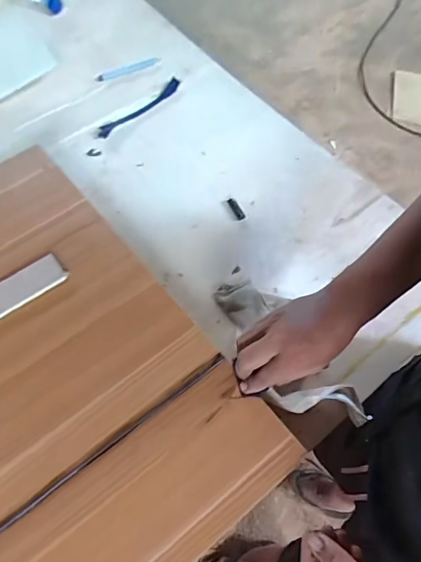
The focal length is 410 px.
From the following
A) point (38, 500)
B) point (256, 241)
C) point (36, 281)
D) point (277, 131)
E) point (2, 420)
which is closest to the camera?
point (38, 500)

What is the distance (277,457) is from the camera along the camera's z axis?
1.471 ft

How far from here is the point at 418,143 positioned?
7.598 ft

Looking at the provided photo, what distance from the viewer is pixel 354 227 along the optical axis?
2.374ft

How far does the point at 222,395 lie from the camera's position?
0.49 m

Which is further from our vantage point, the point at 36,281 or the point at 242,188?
the point at 242,188

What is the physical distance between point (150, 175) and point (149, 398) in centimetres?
46.9

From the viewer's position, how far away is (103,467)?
1.469 feet

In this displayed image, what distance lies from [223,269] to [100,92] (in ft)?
1.63

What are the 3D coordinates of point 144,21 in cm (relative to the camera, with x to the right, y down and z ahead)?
(-15.6, -61.2, 106.8)

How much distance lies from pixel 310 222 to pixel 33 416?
1.768ft

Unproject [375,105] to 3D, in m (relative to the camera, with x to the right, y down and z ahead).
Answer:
(0.959, -0.999, 2.487)

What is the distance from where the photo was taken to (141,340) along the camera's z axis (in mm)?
527

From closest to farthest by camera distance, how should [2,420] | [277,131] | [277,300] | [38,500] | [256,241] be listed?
1. [38,500]
2. [2,420]
3. [277,300]
4. [256,241]
5. [277,131]

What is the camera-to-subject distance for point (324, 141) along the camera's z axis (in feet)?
7.71

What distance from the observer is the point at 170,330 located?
53.4 cm

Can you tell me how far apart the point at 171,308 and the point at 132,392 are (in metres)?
0.12

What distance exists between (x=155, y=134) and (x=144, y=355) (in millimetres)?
527

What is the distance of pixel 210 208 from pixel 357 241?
26.5cm

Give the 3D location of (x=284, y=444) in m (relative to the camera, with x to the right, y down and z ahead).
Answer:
(0.086, 0.190, 0.456)

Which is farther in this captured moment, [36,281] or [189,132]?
[189,132]

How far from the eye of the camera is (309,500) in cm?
124.4

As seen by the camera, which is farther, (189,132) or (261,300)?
(189,132)
